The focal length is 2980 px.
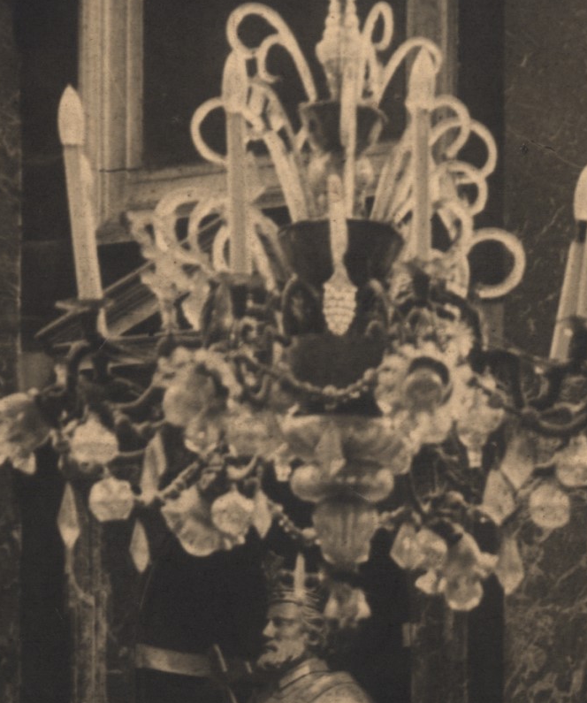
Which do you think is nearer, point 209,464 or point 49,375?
point 209,464

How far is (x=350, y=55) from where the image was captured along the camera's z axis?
5885mm

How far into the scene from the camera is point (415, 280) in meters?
5.57

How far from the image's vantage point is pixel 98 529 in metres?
8.43

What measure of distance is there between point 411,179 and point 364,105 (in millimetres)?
174

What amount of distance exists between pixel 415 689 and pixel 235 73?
9.44 feet

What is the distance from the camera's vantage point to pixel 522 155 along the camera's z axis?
7.99 metres

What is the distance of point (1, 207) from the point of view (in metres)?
8.67

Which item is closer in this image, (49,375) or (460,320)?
(460,320)

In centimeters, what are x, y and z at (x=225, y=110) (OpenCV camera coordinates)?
(-13, -45, 555)

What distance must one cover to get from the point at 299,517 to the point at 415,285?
286cm

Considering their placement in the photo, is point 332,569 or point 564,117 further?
point 564,117

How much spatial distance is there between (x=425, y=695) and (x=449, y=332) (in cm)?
268

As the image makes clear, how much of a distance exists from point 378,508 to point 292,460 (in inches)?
84.7

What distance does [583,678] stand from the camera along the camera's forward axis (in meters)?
7.74

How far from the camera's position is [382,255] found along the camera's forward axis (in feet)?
18.9

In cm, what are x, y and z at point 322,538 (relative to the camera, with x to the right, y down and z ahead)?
(5, 36, 567)

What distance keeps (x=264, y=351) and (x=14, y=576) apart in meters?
3.02

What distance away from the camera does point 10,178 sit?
870 cm

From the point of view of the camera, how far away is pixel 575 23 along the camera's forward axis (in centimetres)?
796

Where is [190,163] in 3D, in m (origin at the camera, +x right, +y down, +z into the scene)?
(-0.29, -0.54, 8.52)
